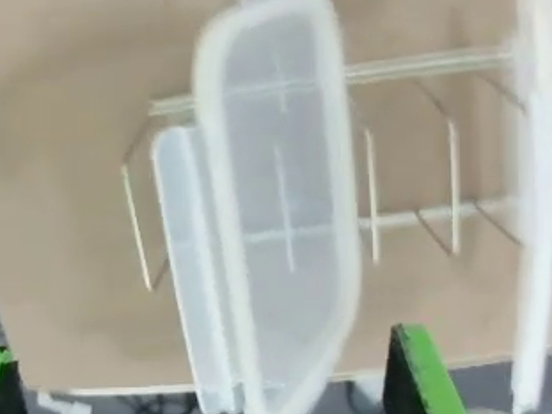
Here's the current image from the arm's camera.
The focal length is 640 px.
Calculate the distance from point (393, 159) to point (236, 82).
Options: 15.2 inches | 6.9 inches
Answer: 6.9 inches
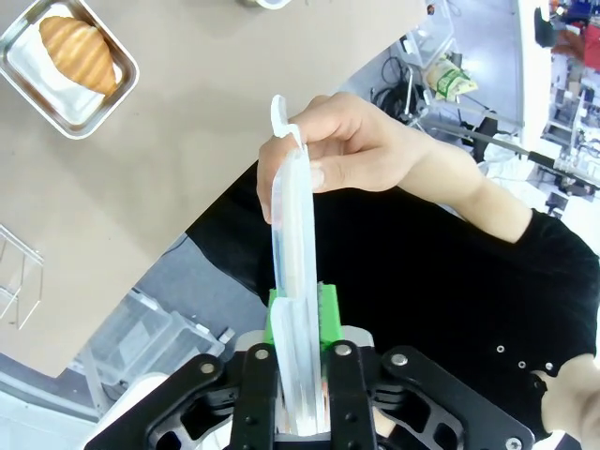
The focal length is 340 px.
Calculate the distance from point (173, 43) to point (526, 179).
Options: 32.0 inches | 58.0 inches | 104.9 inches | 189.8 inches
Answer: 104.9 inches
